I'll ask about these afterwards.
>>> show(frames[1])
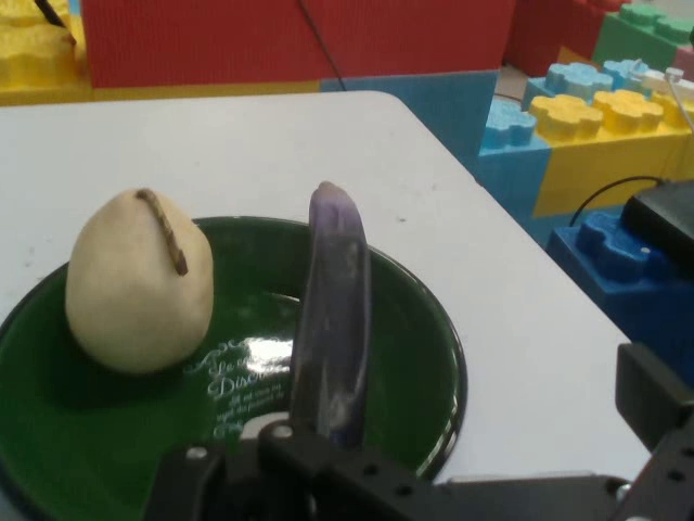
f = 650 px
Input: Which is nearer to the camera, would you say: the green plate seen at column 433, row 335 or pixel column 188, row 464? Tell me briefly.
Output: Pixel column 188, row 464, I think.
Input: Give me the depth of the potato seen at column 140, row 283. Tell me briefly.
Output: It's about 294 mm away.
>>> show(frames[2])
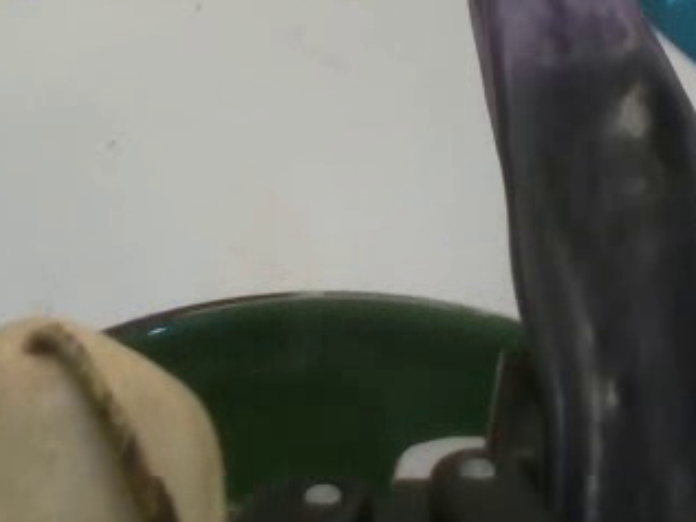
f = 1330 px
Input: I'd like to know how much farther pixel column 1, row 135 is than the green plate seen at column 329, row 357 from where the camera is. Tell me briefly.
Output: Estimated 117 mm.
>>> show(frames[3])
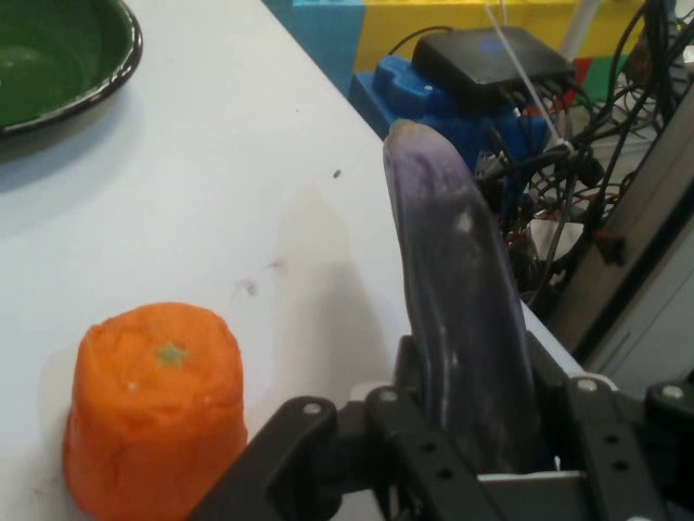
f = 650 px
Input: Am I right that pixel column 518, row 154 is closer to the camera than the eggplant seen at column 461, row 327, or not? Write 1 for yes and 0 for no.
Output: 0
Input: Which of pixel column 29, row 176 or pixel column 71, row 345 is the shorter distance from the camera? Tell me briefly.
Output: Pixel column 71, row 345 is closer.
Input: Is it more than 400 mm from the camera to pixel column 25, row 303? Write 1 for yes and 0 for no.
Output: 0
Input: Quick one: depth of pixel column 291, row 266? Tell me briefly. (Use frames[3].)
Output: I'd say 310 mm.
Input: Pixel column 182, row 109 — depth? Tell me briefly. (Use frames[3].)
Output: That's 388 mm.
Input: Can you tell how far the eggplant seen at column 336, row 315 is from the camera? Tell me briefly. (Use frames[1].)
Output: Around 315 mm.
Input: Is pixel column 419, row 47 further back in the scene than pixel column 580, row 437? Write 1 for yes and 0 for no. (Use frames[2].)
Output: 1
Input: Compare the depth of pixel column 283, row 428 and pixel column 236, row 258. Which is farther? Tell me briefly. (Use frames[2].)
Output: Pixel column 236, row 258 is the more distant one.
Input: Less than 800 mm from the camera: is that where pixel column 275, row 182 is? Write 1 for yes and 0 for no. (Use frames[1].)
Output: 1
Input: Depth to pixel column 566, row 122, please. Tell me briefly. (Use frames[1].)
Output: Looks like 1192 mm.
